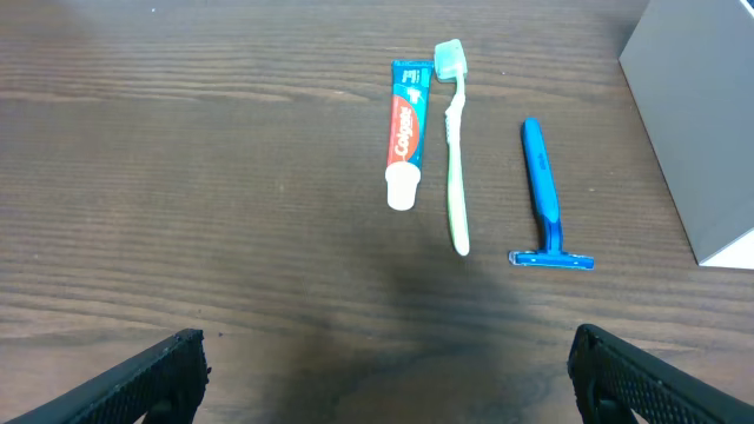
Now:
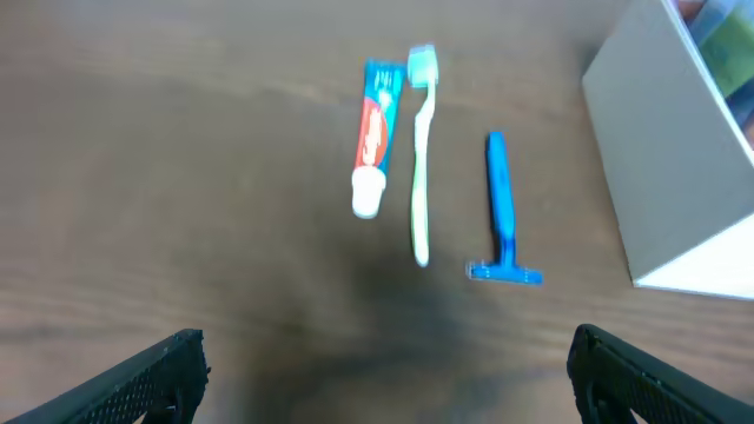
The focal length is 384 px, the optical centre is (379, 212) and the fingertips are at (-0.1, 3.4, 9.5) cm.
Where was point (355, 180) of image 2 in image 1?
[389, 176]
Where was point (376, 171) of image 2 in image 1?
[410, 165]
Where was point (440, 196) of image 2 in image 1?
[476, 185]
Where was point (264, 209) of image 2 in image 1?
[299, 209]
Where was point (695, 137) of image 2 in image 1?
out of view
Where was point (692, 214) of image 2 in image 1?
out of view
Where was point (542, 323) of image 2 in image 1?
[596, 309]
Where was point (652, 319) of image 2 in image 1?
[720, 300]
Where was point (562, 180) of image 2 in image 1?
[607, 162]
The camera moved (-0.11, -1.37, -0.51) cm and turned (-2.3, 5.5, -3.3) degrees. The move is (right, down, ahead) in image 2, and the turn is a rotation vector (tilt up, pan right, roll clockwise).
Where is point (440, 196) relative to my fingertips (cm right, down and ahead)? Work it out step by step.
Match in image 1: (476, 185)
Lens distortion: small
With the camera's turn undone = (476, 185) rotated by (2.3, -5.5, 3.3) degrees = (440, 175)
Shift in y = 175 - 196 = -21 px
Pixels from centre = 175 - 212 = -37 px
Depth = (focal length * move down - pixels from centre * move ahead) / shift = (384 * (-1.37) - (-37) * (-0.51)) / (-21) = (-526.08 - 18.87) / (-21) = -544.95 / (-21) = 26.0 cm
Right of the camera = (x - centre x) * depth / focal length = (440 - 379) * 26.0 / 384 = 4.1 cm
Down from the camera = (y - centre y) * depth / focal length = (196 - 212) * 26.0 / 384 = -1.1 cm
From the fingertips = (right, down, depth) - fingertips = (4.1, -1.1, 26.0) - (-0.1, 3.4, 9.5) = (4.2, -4.5, 16.5) cm
Between the fingers? no
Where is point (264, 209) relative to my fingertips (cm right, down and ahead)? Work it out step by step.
Match in image 1: (299, 209)
Lens distortion: small
With the camera's turn undone = (299, 209) rotated by (2.3, -5.5, 3.3) degrees = (260, 187)
Shift in y = 187 - 209 = -22 px
Pixels from centre = 187 - 212 = -25 px
Depth = (focal length * move down - pixels from centre * move ahead) / shift = (384 * (-1.37) - (-25) * (-0.51)) / (-22) = (-526.08 - 12.75) / (-22) = -538.83 / (-22) = 24.5 cm
Right of the camera = (x - centre x) * depth / focal length = (264 - 379) * 24.5 / 384 = -7.3 cm
Down from the camera = (y - centre y) * depth / focal length = (209 - 212) * 24.5 / 384 = -0.2 cm
From the fingertips = (right, down, depth) - fingertips = (-7.3, -0.2, 24.5) - (-0.1, 3.4, 9.5) = (-7.2, -3.6, 15.0) cm
Between the fingers? no
